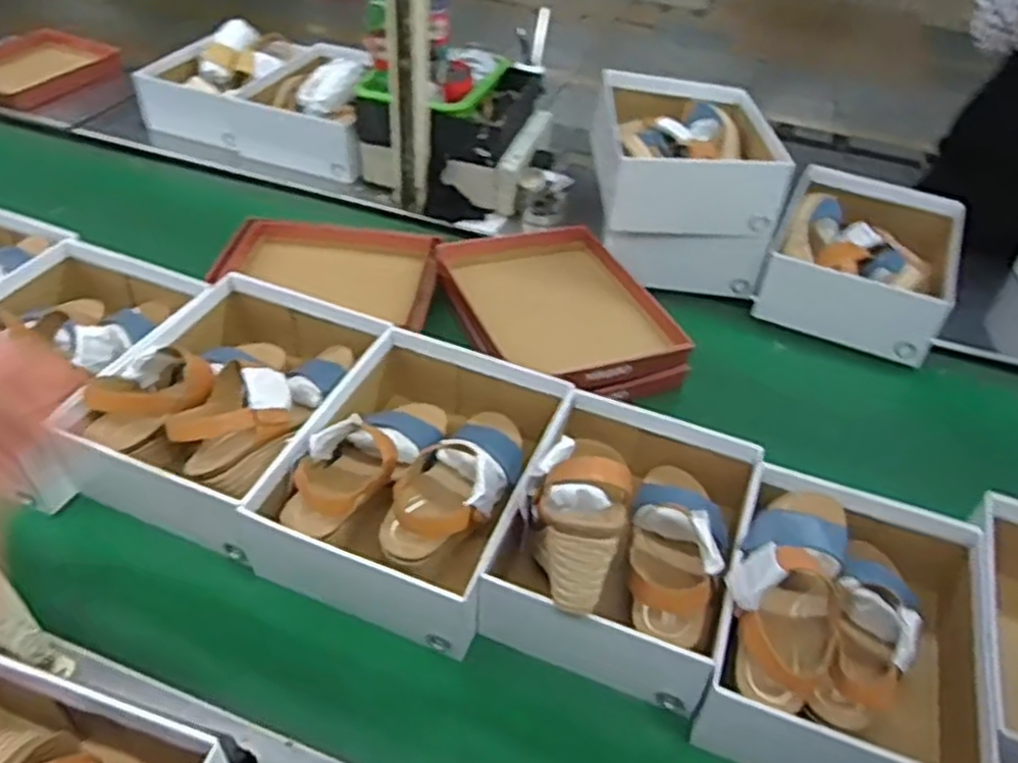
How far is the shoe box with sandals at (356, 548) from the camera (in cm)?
82.3
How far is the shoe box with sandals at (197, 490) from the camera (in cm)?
87.3
